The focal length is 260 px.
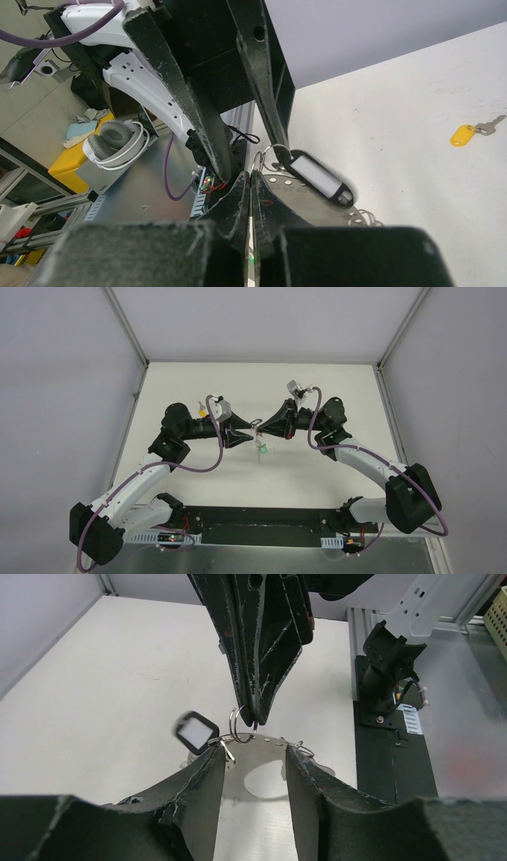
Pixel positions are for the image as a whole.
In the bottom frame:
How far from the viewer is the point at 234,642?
15.1cm

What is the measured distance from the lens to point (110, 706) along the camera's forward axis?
0.517m

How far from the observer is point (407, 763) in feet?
1.463

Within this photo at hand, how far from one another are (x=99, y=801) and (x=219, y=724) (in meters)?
0.232

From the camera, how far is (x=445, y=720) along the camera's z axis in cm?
50.2

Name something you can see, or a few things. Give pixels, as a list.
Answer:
- black tag (194, 731)
- keyring (251, 771)

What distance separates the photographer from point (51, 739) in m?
0.471

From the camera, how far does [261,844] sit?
37.1 centimetres

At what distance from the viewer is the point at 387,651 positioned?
1.403 ft

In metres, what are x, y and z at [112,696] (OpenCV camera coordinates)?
(-0.298, -0.045, 0.532)

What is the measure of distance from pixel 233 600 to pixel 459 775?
1.589 feet

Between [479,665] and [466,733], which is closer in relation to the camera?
[466,733]

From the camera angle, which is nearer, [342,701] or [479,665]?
[342,701]

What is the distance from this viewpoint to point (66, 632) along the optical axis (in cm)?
66.0

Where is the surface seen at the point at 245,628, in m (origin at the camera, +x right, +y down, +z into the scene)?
(-0.007, -0.051, 0.149)

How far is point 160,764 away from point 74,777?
0.461 ft

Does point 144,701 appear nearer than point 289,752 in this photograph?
No

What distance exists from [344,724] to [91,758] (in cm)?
46.2
